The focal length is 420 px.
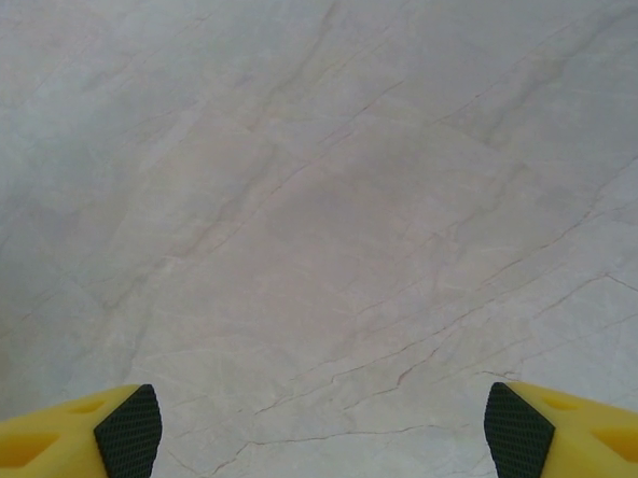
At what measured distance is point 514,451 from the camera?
3.16 inches

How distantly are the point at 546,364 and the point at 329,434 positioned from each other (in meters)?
0.11

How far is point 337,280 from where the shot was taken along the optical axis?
0.23 metres

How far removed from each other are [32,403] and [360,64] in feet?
1.00

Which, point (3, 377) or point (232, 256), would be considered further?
point (3, 377)

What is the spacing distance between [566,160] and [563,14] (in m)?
0.08

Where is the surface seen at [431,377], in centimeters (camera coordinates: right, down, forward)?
(5.7, 7.0, 21.3)

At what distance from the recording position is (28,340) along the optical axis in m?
0.29

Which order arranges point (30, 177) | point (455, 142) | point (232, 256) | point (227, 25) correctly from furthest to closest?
point (30, 177) > point (227, 25) > point (232, 256) > point (455, 142)

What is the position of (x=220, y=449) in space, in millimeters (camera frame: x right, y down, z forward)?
(-56, 120, 238)

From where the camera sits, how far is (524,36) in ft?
0.74

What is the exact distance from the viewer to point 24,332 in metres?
0.29

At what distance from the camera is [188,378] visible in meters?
0.25

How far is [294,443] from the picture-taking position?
22.7 centimetres

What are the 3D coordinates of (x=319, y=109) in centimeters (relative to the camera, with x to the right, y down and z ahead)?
(0.0, -7.7, 25.4)

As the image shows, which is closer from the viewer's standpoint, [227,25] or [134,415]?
[134,415]

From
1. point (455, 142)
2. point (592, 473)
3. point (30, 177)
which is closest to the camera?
point (592, 473)

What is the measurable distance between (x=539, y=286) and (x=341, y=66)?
165 millimetres

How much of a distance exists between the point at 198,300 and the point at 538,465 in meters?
0.21

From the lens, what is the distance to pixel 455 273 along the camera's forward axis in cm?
21.7

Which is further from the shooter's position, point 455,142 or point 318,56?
point 318,56

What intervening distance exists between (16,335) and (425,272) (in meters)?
0.28

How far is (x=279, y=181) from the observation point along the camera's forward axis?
0.831 ft
